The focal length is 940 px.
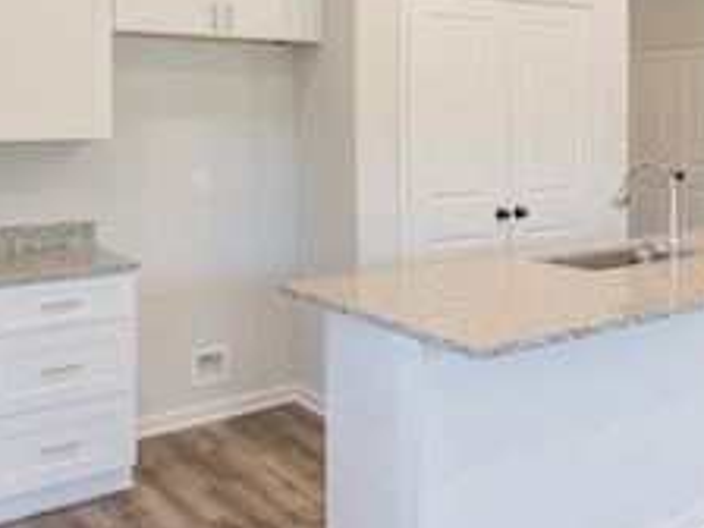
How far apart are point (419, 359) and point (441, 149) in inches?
77.9

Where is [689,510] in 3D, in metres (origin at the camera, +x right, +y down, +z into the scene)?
(1.16, 0.84, 3.19)

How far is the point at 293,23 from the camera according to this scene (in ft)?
13.9

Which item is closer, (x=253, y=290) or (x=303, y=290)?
(x=303, y=290)

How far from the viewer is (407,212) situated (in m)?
4.27

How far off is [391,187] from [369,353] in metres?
1.53

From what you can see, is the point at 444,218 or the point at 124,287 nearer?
the point at 124,287

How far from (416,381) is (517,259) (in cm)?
104

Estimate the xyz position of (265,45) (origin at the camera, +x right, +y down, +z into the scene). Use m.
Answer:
(-0.39, -1.05, 4.52)

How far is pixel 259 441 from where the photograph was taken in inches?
171

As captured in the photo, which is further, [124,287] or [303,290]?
[124,287]

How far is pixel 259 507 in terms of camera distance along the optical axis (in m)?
3.69

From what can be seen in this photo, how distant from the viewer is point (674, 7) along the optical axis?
7.00 m

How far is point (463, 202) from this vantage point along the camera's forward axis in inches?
174

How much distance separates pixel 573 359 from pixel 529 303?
0.85ft

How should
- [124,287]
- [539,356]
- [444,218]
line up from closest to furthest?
[539,356] → [124,287] → [444,218]

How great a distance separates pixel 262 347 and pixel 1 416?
1.37m

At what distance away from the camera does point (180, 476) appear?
404cm

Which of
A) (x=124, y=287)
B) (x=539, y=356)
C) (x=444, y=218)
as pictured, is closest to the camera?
(x=539, y=356)

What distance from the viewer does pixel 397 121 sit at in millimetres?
4188

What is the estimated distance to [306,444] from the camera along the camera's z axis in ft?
14.0

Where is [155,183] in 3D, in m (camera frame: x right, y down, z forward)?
(-0.83, -0.38, 4.36)

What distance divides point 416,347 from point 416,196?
1836mm
